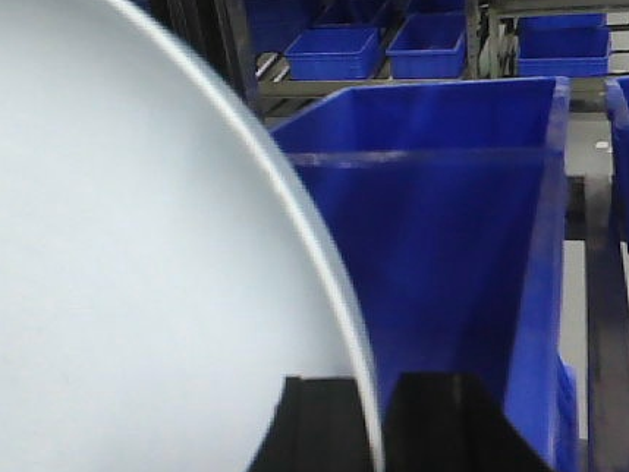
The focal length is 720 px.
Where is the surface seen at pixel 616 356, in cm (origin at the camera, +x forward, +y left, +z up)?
(55.5, -23.6, -9.5)

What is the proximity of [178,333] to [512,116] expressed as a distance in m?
0.922

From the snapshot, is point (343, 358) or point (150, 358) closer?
point (343, 358)

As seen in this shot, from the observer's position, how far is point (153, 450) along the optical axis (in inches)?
6.17

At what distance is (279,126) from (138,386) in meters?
0.715

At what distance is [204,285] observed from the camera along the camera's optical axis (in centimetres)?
14.8

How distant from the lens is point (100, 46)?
13.8 centimetres

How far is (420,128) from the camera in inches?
41.42

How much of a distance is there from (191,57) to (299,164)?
0.592 metres

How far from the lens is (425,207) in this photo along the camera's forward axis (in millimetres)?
668

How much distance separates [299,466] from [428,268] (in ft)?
1.981

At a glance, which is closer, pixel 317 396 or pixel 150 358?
pixel 317 396

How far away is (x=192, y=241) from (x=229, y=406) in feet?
0.112

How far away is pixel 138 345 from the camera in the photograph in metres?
0.156

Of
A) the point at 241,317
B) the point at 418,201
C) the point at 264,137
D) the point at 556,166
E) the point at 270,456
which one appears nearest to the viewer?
the point at 270,456

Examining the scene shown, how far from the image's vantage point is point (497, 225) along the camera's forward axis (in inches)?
25.36

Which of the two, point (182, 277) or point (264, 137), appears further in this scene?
point (182, 277)

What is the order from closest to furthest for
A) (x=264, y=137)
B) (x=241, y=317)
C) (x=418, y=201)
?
(x=264, y=137), (x=241, y=317), (x=418, y=201)

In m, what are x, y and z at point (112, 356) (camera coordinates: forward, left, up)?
(0.158, 0.042, -0.026)

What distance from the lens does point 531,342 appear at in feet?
1.138

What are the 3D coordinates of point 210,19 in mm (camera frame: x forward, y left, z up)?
(877, 123, 258)

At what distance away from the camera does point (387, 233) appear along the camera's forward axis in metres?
0.694

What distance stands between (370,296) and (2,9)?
1.986 feet
